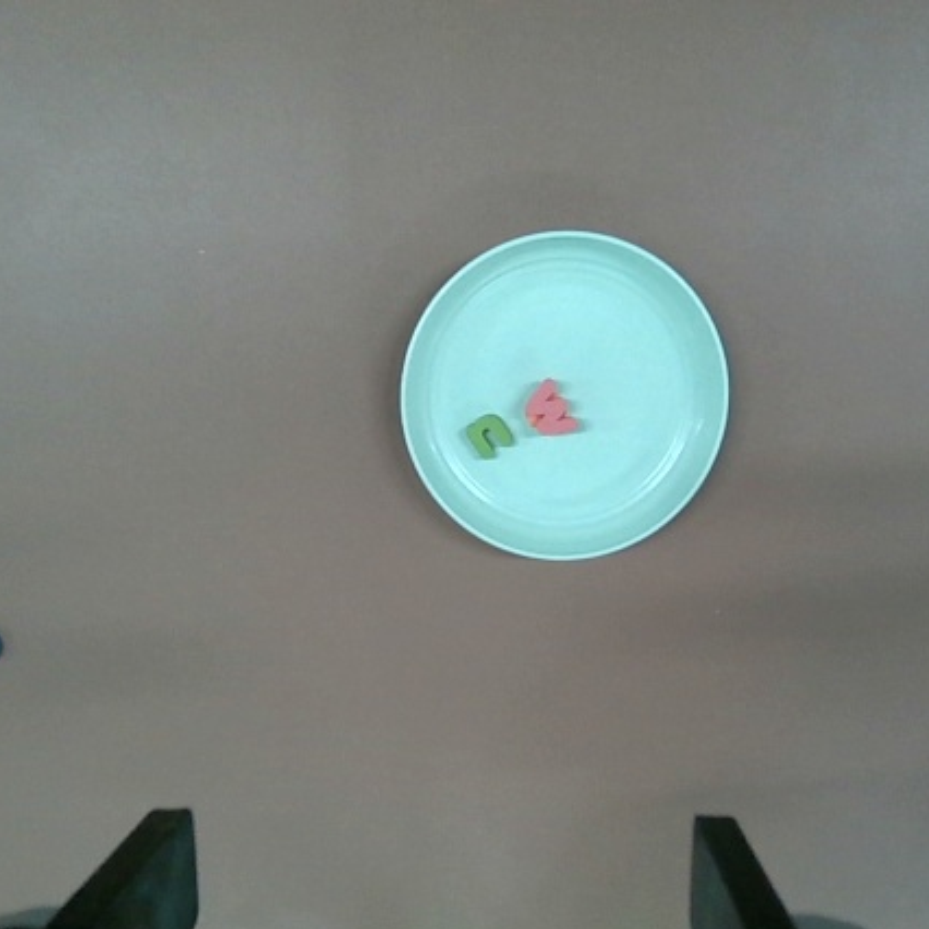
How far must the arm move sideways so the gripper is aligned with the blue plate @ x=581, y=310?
59 millimetres right
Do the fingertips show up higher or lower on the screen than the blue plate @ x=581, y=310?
lower
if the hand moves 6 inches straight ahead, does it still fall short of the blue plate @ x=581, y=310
yep
